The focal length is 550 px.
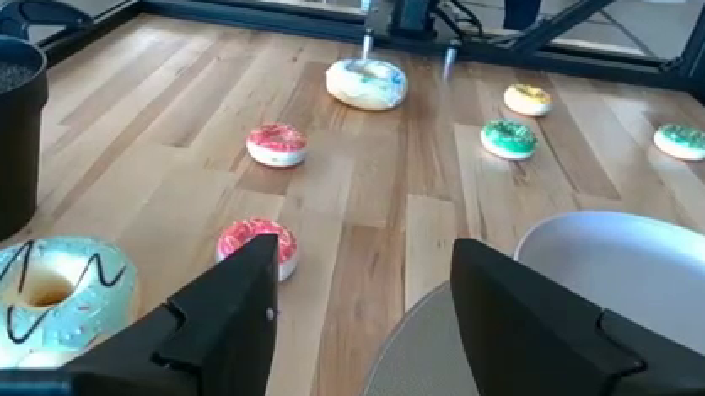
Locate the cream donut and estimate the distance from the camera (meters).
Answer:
[366,83], 0.553 meters

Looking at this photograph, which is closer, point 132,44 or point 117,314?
point 117,314

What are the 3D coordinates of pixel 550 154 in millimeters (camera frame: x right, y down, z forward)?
(183, -41, 513)

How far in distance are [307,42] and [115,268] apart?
0.495m

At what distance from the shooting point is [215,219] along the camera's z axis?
36.5cm

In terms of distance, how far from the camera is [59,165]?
0.393 metres

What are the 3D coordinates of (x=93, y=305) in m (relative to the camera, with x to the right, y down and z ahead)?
(-0.120, 0.050, 0.248)

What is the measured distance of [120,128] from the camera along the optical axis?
17.73 inches

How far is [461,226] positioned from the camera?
1.299 feet

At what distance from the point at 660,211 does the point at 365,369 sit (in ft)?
0.989

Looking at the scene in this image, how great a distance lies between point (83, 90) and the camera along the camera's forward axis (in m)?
0.501

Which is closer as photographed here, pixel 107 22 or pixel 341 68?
pixel 341 68

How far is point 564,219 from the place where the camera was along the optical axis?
0.373 metres

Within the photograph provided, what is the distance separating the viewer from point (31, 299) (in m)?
0.260

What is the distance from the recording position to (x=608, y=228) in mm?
385

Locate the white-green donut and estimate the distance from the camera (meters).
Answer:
(43, 302), 0.266 meters

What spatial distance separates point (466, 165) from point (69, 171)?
1.037 feet

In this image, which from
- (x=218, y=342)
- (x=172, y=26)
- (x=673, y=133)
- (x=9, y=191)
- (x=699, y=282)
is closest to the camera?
(x=218, y=342)

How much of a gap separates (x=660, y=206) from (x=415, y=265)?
236 millimetres
